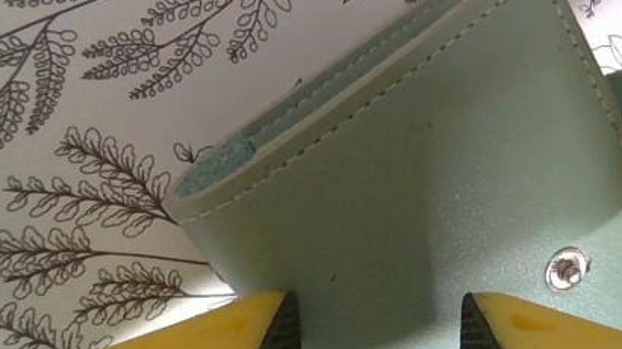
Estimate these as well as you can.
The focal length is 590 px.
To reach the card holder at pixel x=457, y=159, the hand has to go right.
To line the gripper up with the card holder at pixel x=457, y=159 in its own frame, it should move 12 millimeters right and 21 millimeters up.
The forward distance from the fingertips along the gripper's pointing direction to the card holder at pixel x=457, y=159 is 14 millimeters.
